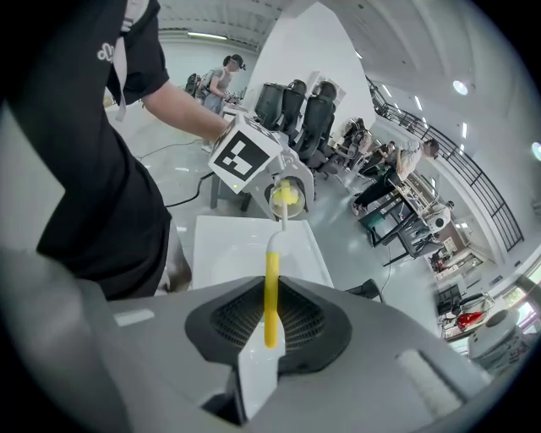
Along the camera's viewing axis, the cup at column 285, row 196 is twenty-one centimetres out.
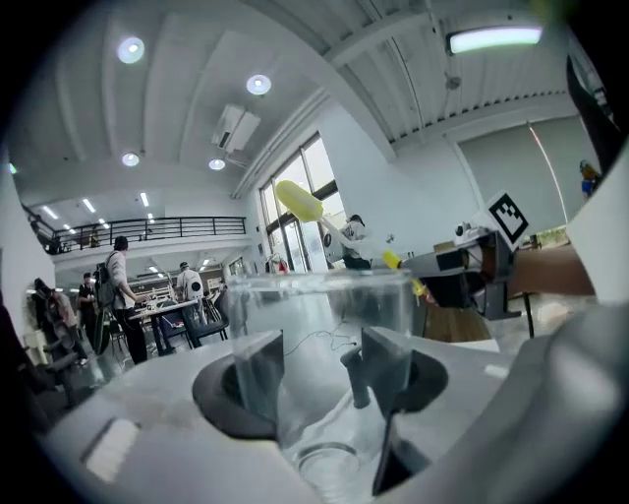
Along the camera's viewing axis, pixel column 217, row 190 is four hundred ninety-nine centimetres out.
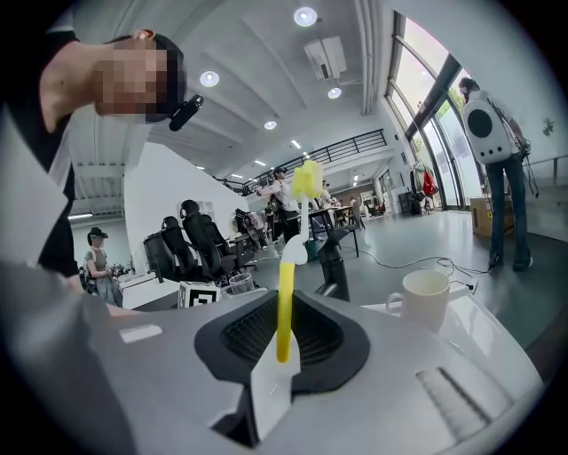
Along the camera's viewing axis, the brush at column 284, row 303 is ten centimetres out.
